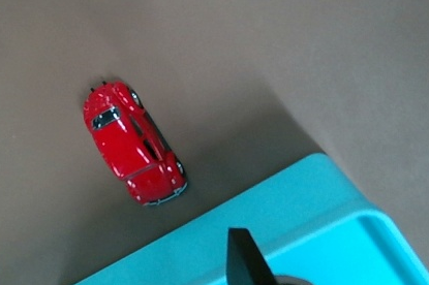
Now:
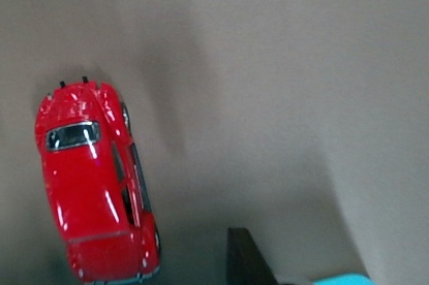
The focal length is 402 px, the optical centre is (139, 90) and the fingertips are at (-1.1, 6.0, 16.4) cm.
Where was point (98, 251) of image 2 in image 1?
[144, 181]
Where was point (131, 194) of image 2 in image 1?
[151, 142]
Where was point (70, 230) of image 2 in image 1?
[122, 174]
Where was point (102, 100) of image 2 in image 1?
[117, 92]
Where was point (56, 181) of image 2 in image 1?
[105, 148]
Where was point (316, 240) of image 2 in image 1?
[281, 138]
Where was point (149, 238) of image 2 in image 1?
[172, 165]
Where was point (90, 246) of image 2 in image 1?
[138, 179]
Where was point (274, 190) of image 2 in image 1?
[244, 113]
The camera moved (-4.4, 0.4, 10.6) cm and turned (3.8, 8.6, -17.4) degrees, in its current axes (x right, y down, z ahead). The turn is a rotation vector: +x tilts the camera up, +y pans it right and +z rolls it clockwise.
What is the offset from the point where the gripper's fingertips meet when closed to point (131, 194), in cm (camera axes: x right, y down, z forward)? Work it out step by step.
Same point in image 1: (151, 142)
Lens distortion: small
Corrected for the turn = (151, 142) rotated by (-3.8, -8.6, 17.4) degrees = (71, 162)
Shift in x = 71 - 131 = -60 px
Pixels from centre = 71 - 139 = -68 px
Depth = (focal length × move right - pixels from centre × move ahead) / shift = (402 × (-4.4) - (-68) × 10.6) / (-60) = (-1768.8 - (-720.8)) / (-60) = -1048 / (-60) = 17.5 cm
Right of the camera = (x - centre x) × depth / focal length = (131 - 139) × 17.5 / 402 = -0.3 cm
Down from the camera = (y - centre y) × depth / focal length = (194 - 90) × 17.5 / 402 = 4.5 cm
Offset = (right, down, depth) - fingertips = (-0.3, 4.5, 17.5) - (-1.1, 6.0, 16.4) = (0.8, -1.5, 1.1) cm
Would the fingertips close on that exact spot? maybe
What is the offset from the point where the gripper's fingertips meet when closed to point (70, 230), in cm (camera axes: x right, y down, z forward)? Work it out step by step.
Same point in image 1: (122, 174)
Lens distortion: small
Corrected for the turn = (122, 174) rotated by (-3.8, -8.6, 17.4) degrees = (31, 185)
Shift in y = 185 - 230 = -45 px
Pixels from centre = 185 - 90 = 95 px
Depth = (focal length × move down - pixels from centre × move ahead) / shift = (402 × 0.4 - 95 × 10.6) / (-45) = (160.8 - 1007) / (-45) = -846.2 / (-45) = 18.8 cm
Right of the camera = (x - centre x) × depth / focal length = (70 - 139) × 18.8 / 402 = -3.2 cm
Down from the camera = (y - centre y) × depth / focal length = (230 - 90) × 18.8 / 402 = 6.5 cm
Offset = (right, down, depth) - fingertips = (-3.2, 6.5, 18.8) - (-1.1, 6.0, 16.4) = (-2.1, 0.5, 2.4) cm
Would the fingertips close on that exact spot? no
